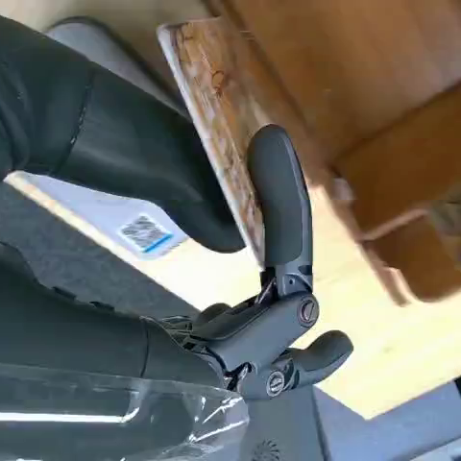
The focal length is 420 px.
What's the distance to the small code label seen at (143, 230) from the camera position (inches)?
9.9 in.
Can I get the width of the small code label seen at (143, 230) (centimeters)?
2.4 cm.
